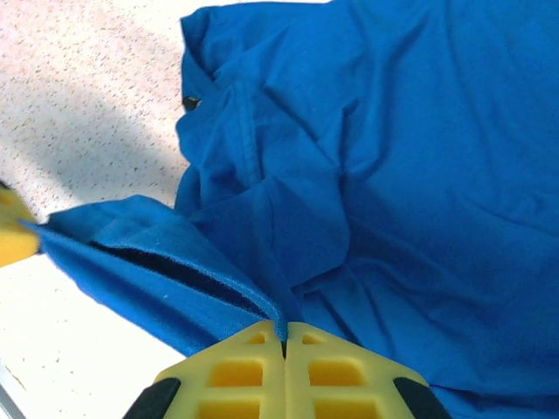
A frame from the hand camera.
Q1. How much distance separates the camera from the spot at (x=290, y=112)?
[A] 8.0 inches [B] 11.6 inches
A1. B

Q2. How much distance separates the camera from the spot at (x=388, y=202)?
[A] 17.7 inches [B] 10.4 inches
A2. B

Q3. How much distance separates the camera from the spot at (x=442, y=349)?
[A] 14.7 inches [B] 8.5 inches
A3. B

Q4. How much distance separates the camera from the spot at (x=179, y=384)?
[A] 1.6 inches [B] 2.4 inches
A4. B

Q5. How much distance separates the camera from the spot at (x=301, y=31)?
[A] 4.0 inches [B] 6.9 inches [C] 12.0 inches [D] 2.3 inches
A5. C

